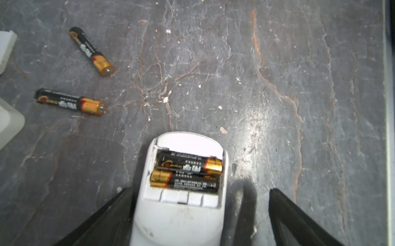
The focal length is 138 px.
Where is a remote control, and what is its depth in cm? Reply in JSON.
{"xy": [179, 212], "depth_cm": 8.3}
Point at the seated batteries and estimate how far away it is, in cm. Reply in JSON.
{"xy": [187, 166], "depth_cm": 9.1}
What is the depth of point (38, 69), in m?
0.109
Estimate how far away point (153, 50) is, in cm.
12.5
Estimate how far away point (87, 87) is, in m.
0.111
